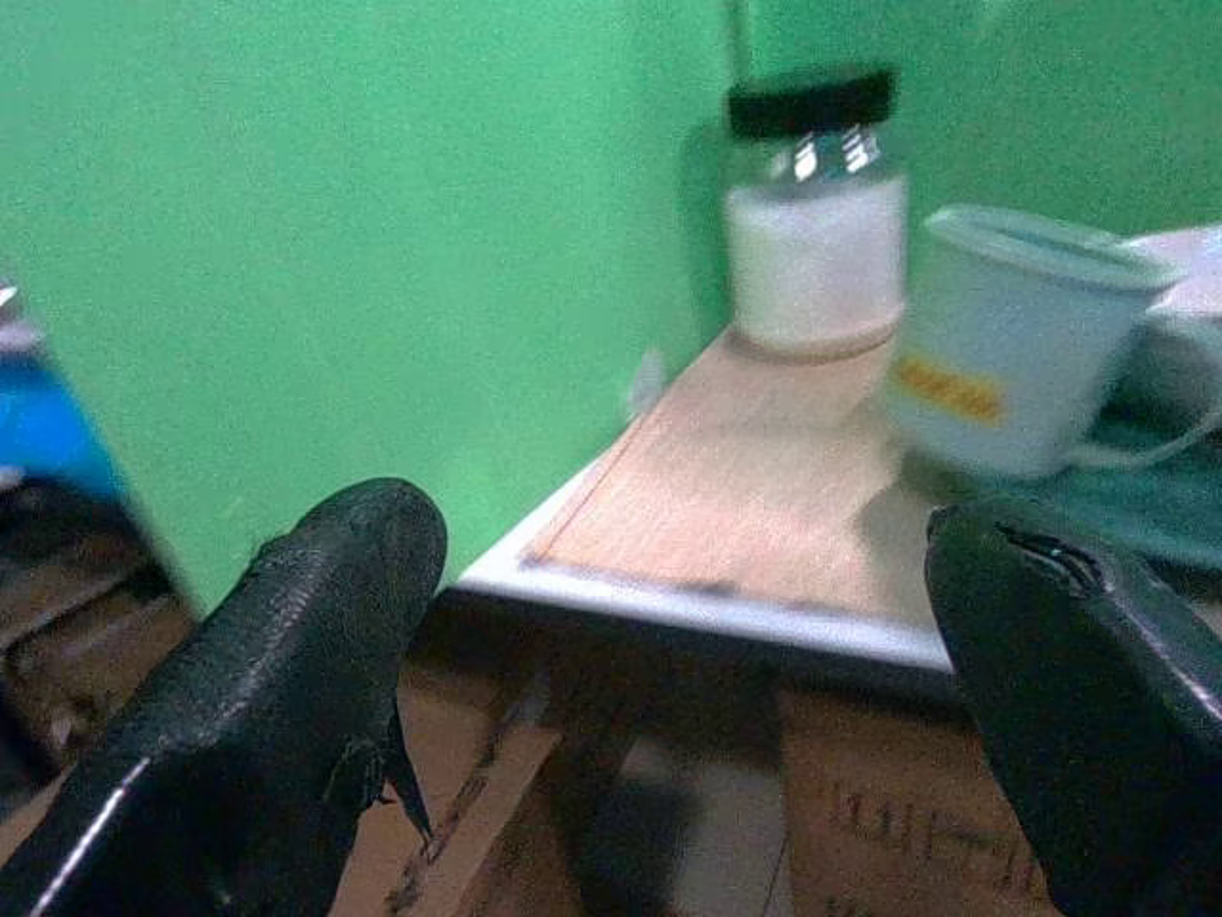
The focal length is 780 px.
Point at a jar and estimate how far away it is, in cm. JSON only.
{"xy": [816, 201], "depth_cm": 42.4}
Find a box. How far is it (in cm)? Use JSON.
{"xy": [902, 820], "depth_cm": 49.3}
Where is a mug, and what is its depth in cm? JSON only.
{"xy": [1033, 371], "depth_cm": 25.6}
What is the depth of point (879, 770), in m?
0.478
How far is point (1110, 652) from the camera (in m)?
0.065
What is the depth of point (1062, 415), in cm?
26.3
